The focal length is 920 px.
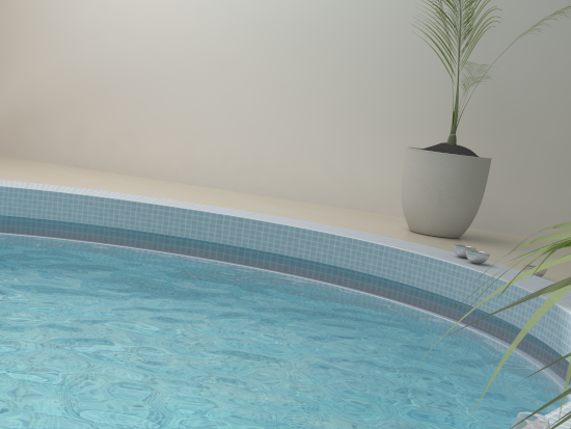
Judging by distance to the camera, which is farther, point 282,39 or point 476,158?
point 282,39

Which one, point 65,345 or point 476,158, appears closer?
point 65,345

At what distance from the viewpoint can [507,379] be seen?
4.25 metres

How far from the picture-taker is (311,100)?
27.8ft

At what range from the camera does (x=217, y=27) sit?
8.64 metres

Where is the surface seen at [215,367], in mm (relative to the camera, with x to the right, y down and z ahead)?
(-292, 636, 3797)

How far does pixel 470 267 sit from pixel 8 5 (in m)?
5.92

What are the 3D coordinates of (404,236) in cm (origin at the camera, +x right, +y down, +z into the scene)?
(89, 17, 699)

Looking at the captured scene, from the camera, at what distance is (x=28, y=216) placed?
20.6ft

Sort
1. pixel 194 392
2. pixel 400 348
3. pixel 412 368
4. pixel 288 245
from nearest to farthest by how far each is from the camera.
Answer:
pixel 194 392
pixel 412 368
pixel 400 348
pixel 288 245

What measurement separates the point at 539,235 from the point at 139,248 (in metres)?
3.62

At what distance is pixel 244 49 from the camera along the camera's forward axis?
8.60m

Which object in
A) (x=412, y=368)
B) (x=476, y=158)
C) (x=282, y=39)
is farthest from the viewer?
(x=282, y=39)

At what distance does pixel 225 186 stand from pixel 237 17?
155cm

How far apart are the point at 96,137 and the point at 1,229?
2.83 meters

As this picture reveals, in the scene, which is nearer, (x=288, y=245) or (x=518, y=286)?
(x=518, y=286)

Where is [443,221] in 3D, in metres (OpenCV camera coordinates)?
(1.20, 0.06, 7.12)

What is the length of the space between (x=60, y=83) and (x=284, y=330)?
535 cm

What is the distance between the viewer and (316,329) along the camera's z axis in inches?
185

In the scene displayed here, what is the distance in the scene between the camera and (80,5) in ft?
29.4

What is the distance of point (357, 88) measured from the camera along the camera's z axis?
8371 mm

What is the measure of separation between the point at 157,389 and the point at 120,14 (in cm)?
614

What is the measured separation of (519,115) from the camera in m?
8.05
